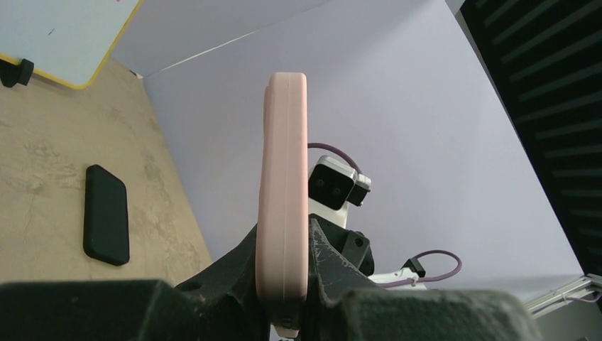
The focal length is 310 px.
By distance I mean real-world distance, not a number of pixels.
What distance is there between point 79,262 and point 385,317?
449 millimetres

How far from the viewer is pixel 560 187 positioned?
7.601ft

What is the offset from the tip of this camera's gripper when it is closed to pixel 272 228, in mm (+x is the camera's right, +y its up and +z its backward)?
(0, 12, 76)

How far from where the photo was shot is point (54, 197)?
1.218 feet

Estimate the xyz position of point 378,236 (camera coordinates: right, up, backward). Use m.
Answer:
(0.200, -0.172, -0.839)

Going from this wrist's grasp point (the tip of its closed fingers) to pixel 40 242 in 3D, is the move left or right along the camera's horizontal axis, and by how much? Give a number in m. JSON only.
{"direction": "left", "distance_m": 0.280}

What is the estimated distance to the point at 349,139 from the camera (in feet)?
2.834

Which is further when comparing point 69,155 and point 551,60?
point 551,60

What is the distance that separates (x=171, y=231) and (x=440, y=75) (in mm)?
823

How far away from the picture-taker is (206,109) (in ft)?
2.867

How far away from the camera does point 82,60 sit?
0.448 m

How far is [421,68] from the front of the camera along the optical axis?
2.896ft

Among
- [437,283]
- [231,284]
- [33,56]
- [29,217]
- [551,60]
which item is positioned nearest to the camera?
[231,284]

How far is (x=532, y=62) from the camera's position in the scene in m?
2.106

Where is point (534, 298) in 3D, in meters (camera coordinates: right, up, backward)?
(0.627, -0.341, -0.826)

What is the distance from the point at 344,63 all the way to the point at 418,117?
0.865 ft

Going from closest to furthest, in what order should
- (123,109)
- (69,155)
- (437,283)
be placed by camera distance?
(69,155) < (123,109) < (437,283)

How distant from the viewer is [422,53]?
88.7cm

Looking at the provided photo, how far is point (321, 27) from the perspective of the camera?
89.9 cm

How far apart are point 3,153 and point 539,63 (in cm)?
268.7

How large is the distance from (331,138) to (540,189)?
0.604m

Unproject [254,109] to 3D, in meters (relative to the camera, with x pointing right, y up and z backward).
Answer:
(-0.146, 0.182, -0.873)

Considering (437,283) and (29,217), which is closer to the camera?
(29,217)

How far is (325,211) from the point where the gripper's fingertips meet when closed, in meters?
0.159

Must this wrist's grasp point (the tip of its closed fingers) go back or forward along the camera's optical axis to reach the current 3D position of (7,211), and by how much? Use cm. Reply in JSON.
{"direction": "forward", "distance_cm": 15.8}

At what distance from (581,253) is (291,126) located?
324.6 cm

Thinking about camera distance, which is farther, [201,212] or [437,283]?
[437,283]
